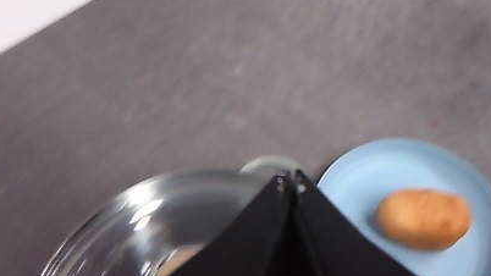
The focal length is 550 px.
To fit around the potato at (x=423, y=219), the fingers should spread 5.9cm.
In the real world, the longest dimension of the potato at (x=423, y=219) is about 9.5cm.
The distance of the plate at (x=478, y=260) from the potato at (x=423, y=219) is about 7.4cm.
